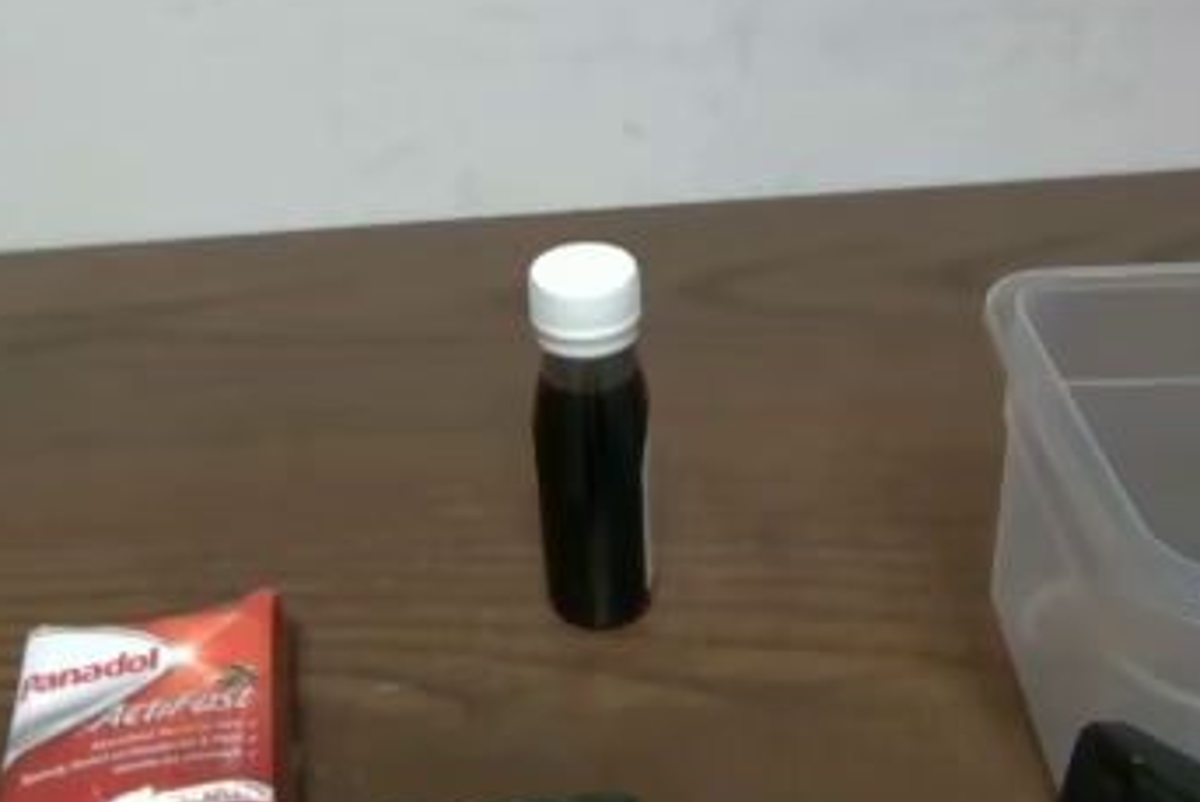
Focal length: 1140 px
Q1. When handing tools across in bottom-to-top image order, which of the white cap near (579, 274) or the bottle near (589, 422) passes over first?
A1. The bottle.

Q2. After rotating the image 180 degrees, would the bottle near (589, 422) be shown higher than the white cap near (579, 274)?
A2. Yes.

